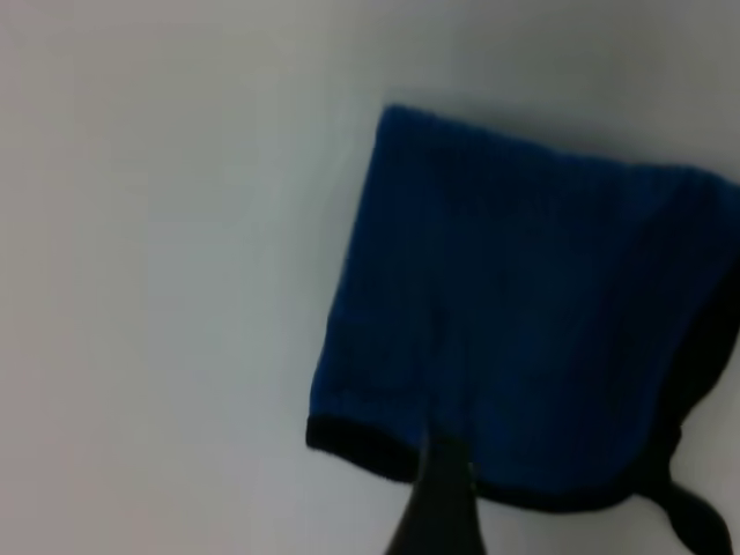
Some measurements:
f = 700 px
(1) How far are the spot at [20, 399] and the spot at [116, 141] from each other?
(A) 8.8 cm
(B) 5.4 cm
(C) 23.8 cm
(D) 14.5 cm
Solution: (A) 8.8 cm
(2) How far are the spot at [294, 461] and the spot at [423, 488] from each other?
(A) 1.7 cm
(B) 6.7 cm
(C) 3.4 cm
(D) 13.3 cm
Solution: (D) 13.3 cm
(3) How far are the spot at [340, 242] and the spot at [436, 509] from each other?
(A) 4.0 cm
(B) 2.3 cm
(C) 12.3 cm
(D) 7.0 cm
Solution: (C) 12.3 cm
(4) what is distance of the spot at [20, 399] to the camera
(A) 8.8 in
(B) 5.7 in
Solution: (A) 8.8 in
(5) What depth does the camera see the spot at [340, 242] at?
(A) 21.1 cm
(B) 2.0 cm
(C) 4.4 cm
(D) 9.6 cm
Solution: (A) 21.1 cm
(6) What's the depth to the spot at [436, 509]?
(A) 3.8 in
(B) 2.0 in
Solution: (A) 3.8 in
